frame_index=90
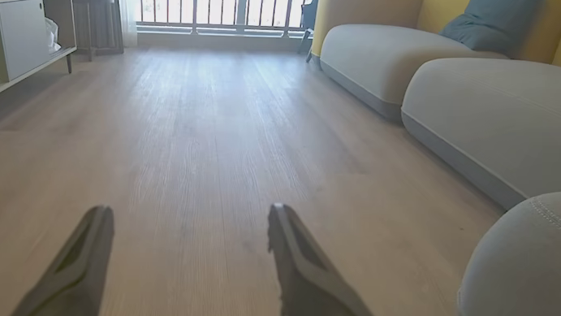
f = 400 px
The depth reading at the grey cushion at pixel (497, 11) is 1.96 m.
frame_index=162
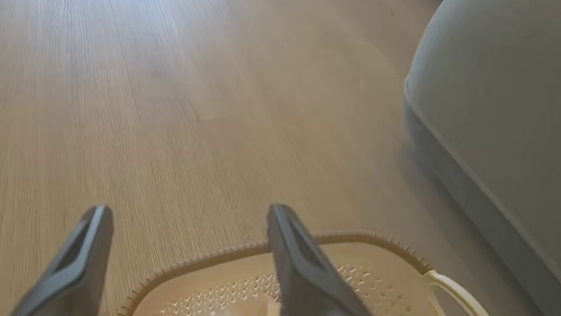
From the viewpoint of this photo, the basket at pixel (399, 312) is 0.41 m away.
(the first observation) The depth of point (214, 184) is 1.27 m.
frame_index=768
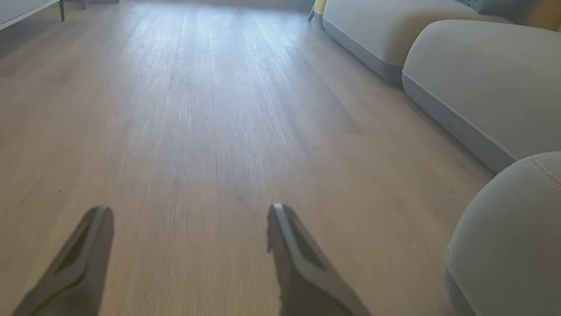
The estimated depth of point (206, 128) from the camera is 1.32 m.
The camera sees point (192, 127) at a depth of 1.31 m.
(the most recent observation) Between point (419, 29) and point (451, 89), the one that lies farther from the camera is point (419, 29).
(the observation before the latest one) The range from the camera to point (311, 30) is 0.97 m.
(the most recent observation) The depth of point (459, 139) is 1.46 m.
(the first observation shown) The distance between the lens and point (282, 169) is 1.43 m.
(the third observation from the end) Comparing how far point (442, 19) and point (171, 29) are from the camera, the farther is point (171, 29).
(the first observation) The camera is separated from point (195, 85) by 2.38 m.
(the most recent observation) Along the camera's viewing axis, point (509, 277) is 0.61 m out.
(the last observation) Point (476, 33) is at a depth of 1.47 m.
